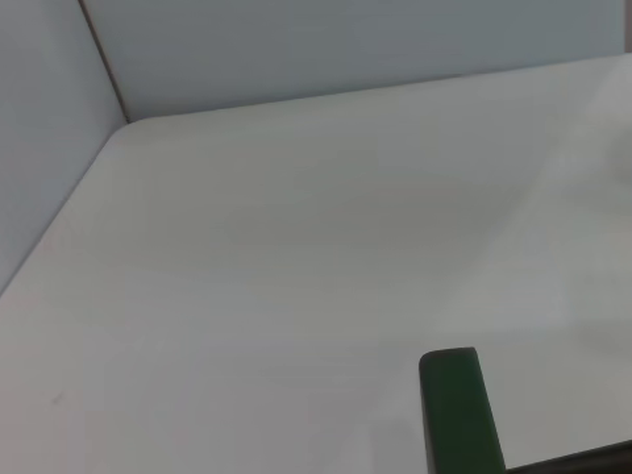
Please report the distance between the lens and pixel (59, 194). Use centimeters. 54.5
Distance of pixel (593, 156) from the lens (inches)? 18.7
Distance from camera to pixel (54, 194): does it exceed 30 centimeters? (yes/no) Yes.
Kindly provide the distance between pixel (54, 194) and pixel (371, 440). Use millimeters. 302
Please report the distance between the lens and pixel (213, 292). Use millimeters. 444
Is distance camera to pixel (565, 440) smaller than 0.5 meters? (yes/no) Yes.
